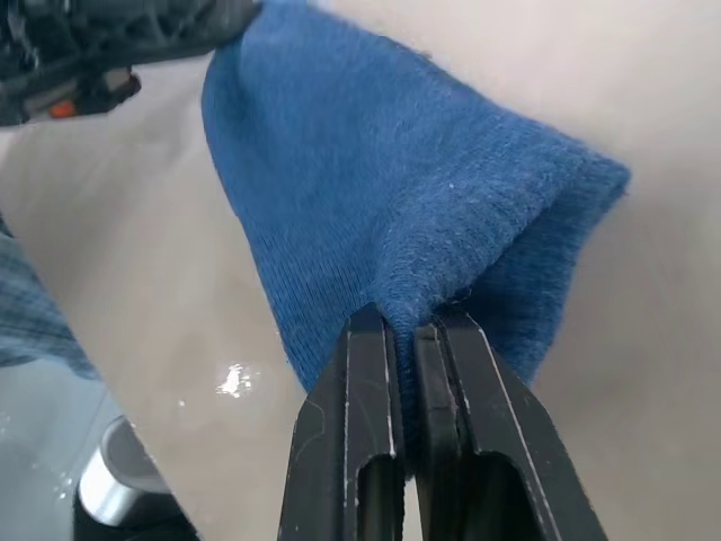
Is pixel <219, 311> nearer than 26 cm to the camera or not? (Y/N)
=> Y.
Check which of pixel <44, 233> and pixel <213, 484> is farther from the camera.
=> Pixel <44, 233>.
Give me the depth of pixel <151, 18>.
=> 16.1 cm.
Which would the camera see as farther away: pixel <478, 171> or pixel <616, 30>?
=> Pixel <616, 30>.
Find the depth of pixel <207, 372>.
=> 16.3 cm.
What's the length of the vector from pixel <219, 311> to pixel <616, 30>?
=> 15.9 cm.
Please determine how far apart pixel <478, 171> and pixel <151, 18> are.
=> 13.9 cm.
